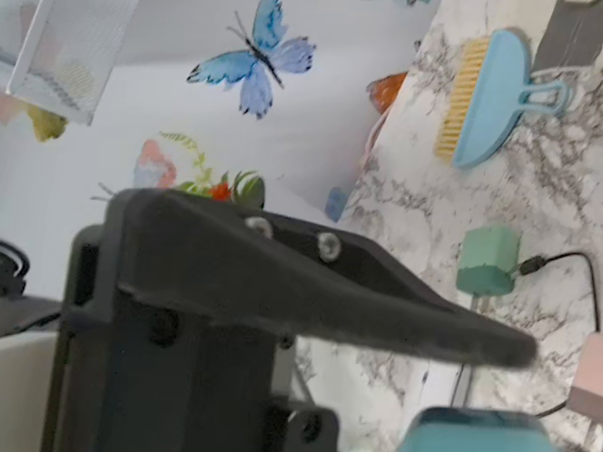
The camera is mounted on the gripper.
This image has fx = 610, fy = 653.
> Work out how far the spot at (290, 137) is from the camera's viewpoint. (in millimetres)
764 mm.
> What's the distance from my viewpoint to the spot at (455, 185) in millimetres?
537 mm.
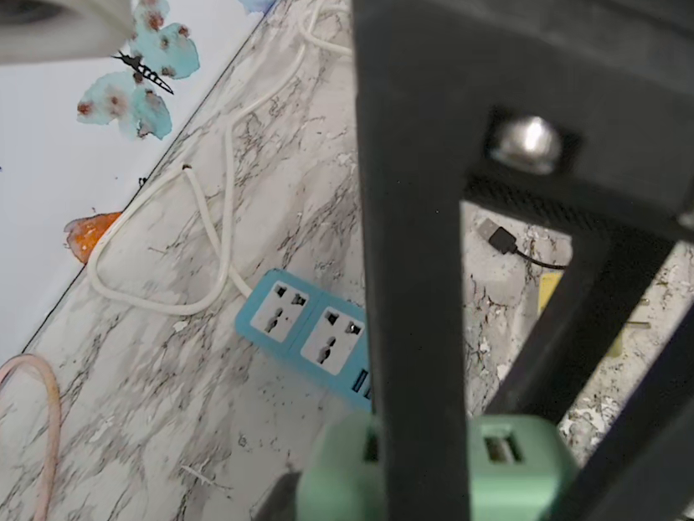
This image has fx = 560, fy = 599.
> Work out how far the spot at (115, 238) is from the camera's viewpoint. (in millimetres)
565 mm.
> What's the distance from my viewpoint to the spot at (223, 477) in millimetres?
395 mm.
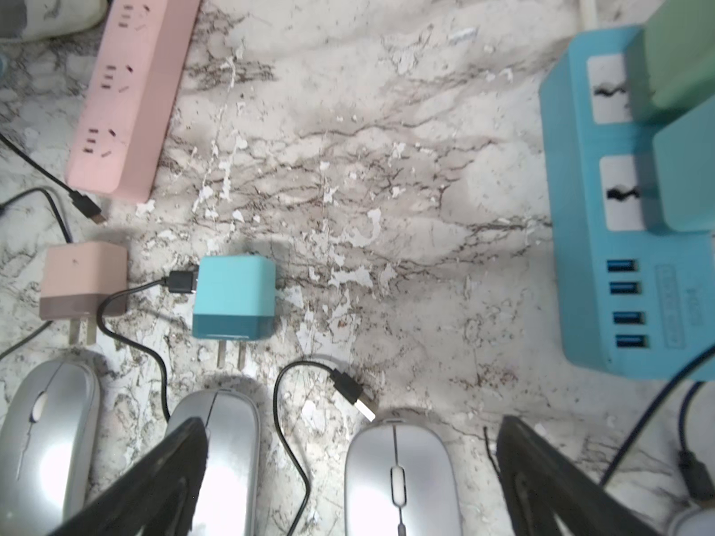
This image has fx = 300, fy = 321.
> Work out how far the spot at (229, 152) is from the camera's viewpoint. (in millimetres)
205 mm.
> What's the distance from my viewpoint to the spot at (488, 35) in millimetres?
195 mm.
